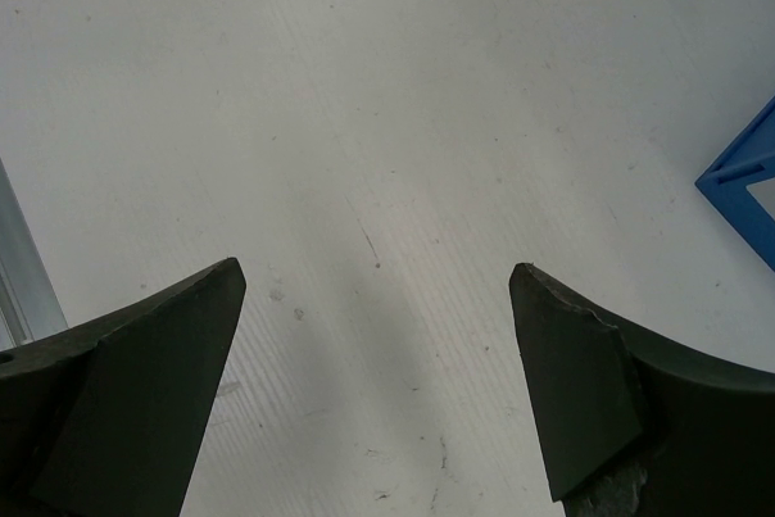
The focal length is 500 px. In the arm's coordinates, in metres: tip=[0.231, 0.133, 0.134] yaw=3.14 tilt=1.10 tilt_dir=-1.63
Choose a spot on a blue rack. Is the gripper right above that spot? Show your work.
Blue rack: at (771, 148)
Where the gripper would land: (360, 297)
Gap right in the picture ≈ 0.208 m
Gap up in the picture ≈ 0.076 m
Picture right, in the arm's axes = (cos(yaw), sin(yaw)) = (cos(3.14), sin(3.14)) = (-1.000, 0.002)
Picture up, in the arm's axes = (-sin(yaw), cos(yaw)) = (-0.002, -1.000)
Move = gap right × picture right + gap up × picture up = 0.208 × (-1.000, 0.002) + 0.076 × (-0.002, -1.000) = (-0.208, -0.076) m
Target = tip + move = (0.231, 0.133) + (-0.208, -0.076) = (0.023, 0.057) m
Length of the move = √((-0.208)² + (-0.076)²) = 0.221 m
Lined up (within 0.02 m)? 0.221 ≥ 0.02, so no
